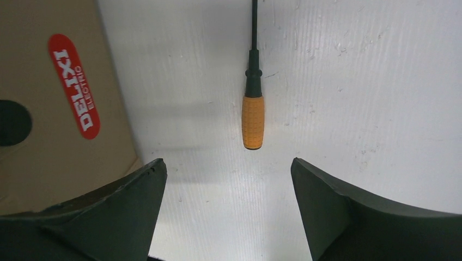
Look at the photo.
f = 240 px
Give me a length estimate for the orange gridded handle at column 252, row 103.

5 centimeters

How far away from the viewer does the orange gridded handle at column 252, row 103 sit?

22 centimeters

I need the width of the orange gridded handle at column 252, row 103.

2 centimeters

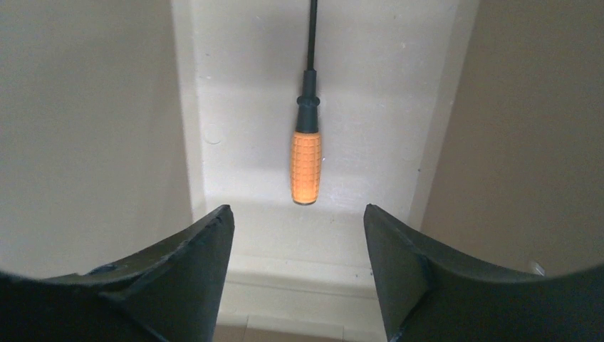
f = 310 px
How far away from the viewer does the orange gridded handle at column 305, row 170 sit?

23 centimeters

